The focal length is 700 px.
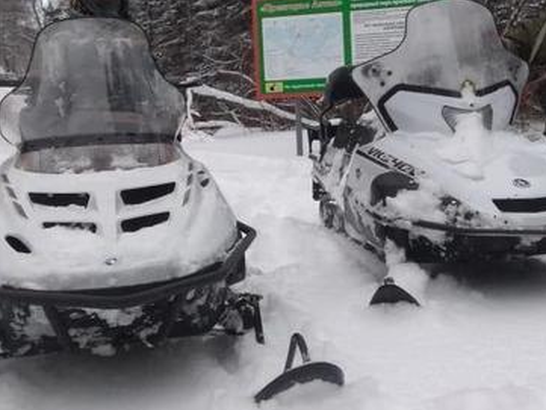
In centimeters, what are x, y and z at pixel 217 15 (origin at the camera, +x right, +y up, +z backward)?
(-147, 498, -1798)

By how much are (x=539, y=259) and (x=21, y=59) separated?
66062mm

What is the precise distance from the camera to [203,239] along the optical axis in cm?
285

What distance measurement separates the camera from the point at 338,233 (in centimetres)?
533

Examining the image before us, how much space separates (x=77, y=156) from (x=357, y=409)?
5.37 feet

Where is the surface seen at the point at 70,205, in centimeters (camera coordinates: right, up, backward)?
(-83, 0, -289)

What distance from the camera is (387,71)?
4434 millimetres

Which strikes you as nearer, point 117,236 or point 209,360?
point 117,236

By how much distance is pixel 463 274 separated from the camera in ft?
14.0

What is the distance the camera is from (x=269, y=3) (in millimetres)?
8691

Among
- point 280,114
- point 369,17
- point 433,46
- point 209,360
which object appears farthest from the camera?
point 280,114

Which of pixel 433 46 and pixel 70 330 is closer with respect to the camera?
pixel 70 330

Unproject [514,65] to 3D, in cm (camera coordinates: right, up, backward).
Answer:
(156, 90, -438)

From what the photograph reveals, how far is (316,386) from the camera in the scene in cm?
288

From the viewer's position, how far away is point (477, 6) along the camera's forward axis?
14.6ft

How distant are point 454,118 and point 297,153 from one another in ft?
18.3

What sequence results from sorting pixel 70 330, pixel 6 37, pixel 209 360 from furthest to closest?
1. pixel 6 37
2. pixel 209 360
3. pixel 70 330

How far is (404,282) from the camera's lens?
385 centimetres

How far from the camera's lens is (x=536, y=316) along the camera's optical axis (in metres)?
3.58

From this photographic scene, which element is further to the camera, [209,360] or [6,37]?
[6,37]

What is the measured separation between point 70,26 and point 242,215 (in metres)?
2.91

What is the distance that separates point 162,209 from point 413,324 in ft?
4.64

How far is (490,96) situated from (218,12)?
1427 cm
